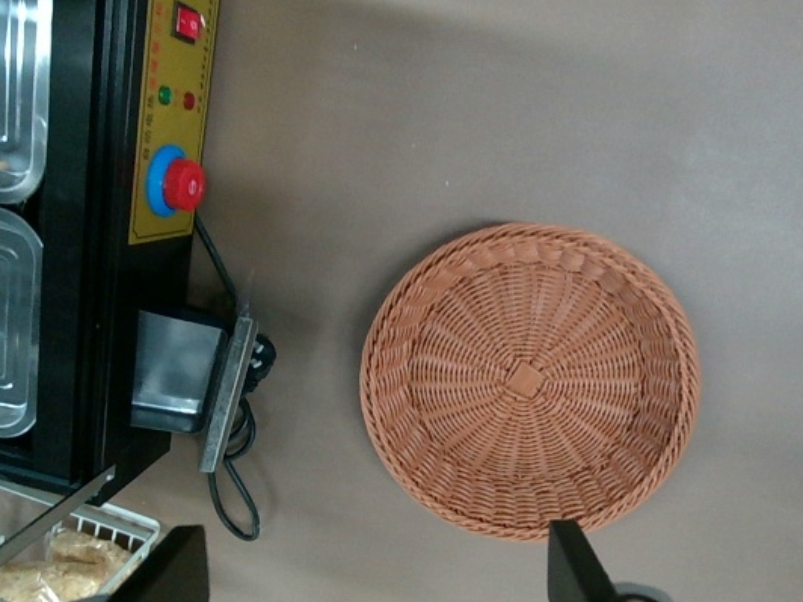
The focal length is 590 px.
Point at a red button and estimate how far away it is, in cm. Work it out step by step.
Location: (181, 184)
Endpoints: (179, 211), (189, 159)
Size in the image = √((189 - 179)² + (211 - 159)²) = 53 px
Actual size ≈ 4.2 cm
Distance = focal length · actual size / size in the image = 590 · 4.2 / 53 = 46.8 cm
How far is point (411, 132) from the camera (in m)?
0.511
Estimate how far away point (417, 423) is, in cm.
56.1
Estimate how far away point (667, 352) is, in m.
0.502
